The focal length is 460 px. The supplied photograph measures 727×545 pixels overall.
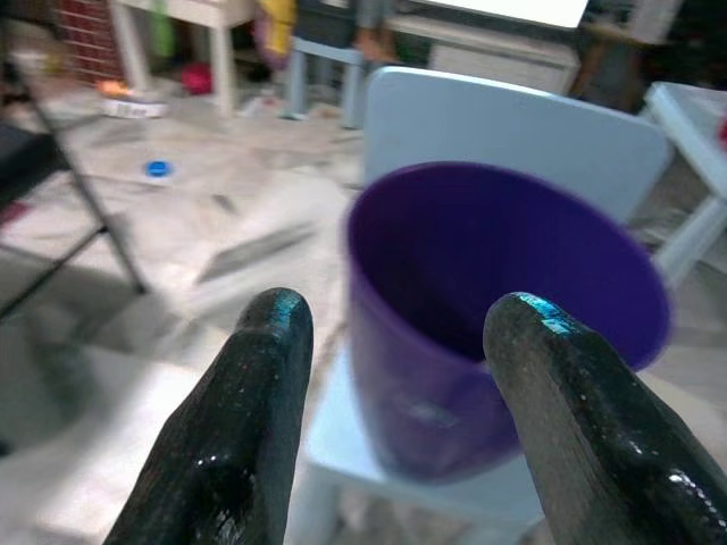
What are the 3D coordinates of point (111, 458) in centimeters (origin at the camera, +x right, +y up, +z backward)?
(-45.5, -34.2, -81.9)

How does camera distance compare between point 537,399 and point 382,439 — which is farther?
point 382,439

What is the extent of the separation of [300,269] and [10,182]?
614 mm

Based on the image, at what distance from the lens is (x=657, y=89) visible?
46.62 inches

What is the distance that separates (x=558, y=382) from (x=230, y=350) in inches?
2.05

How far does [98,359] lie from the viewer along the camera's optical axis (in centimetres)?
93.7

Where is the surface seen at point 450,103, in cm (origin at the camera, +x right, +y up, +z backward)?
(10.3, 20.1, -56.2)

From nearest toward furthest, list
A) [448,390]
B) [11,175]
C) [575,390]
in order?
1. [575,390]
2. [448,390]
3. [11,175]

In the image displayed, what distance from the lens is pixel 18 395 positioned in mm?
874

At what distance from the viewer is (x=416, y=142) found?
591 mm

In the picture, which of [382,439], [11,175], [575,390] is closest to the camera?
[575,390]

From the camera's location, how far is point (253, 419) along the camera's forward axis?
6.1cm

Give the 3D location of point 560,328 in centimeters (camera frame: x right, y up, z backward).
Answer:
(3.4, -1.0, -7.9)

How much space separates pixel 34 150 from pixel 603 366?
3.393ft

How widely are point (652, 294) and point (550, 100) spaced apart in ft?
0.871

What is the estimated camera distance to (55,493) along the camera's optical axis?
0.784 meters

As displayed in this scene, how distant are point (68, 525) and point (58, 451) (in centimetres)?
13.1

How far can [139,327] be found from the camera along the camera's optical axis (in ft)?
3.297

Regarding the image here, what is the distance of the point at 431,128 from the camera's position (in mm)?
580

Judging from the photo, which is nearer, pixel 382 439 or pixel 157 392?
pixel 382 439

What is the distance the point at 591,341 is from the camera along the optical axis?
0.245 ft

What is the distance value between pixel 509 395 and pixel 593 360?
28 mm
